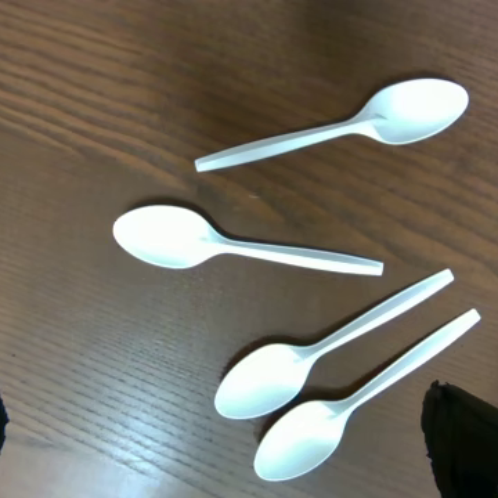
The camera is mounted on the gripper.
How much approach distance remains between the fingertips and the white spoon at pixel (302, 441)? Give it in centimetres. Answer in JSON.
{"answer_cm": 12.6}

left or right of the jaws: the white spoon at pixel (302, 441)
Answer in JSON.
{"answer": "right"}

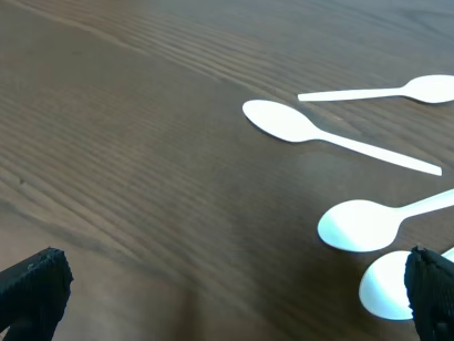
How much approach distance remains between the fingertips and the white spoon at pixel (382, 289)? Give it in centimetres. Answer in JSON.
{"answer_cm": 8.2}

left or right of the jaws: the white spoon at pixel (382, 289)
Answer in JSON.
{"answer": "right"}

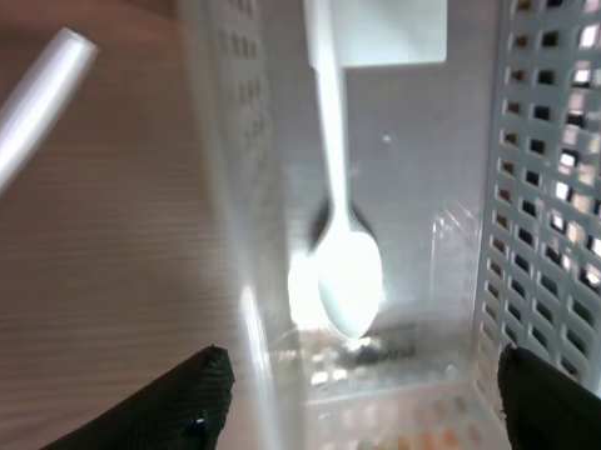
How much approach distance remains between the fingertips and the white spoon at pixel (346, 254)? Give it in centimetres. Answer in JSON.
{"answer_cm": 11.0}

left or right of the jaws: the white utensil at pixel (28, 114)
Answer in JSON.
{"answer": "left"}

